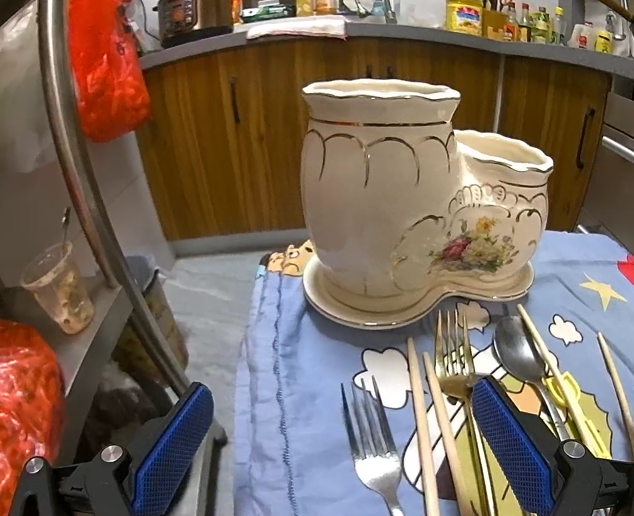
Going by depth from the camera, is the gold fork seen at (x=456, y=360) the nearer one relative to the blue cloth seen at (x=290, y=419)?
No.
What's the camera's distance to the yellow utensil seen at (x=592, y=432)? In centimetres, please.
12.1cm.
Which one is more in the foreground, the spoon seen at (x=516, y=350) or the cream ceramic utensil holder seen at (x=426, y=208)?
The cream ceramic utensil holder.
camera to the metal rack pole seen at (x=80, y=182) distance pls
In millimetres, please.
278mm.
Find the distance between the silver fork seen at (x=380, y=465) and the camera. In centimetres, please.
13.6cm.
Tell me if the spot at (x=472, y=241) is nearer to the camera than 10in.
Yes.
